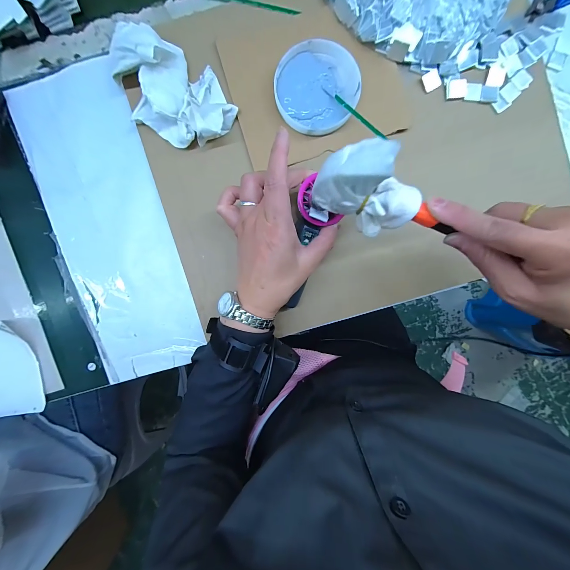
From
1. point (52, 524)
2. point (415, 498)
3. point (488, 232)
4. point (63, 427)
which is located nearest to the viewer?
point (415, 498)

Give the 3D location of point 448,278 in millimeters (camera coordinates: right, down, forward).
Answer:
(209, -8, 333)

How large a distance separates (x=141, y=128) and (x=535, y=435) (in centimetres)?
49.3

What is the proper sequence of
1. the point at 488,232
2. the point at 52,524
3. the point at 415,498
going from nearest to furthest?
the point at 415,498
the point at 488,232
the point at 52,524

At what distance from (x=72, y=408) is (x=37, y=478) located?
11.4cm

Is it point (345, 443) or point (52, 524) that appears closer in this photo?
point (345, 443)

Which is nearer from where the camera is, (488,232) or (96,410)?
(488,232)

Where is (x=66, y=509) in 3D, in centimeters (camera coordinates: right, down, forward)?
(-36.7, 37.8, 43.8)

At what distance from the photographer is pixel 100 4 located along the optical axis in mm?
327

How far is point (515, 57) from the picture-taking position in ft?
1.05

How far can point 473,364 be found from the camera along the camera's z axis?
1.08m

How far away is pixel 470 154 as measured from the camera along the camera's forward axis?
1.398 feet

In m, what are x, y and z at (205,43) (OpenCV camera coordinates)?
(-0.096, -0.294, 0.317)

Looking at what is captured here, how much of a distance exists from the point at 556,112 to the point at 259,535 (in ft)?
1.79

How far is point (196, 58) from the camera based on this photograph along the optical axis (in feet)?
1.05

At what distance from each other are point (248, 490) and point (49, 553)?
50.3 cm

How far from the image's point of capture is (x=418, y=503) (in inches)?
6.43

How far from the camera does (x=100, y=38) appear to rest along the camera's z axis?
0.33 meters

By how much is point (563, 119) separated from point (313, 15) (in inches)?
13.33

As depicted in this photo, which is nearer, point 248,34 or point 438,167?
point 248,34

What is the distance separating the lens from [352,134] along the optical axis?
12.71 inches

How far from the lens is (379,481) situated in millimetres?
177

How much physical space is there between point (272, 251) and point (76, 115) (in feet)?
1.07
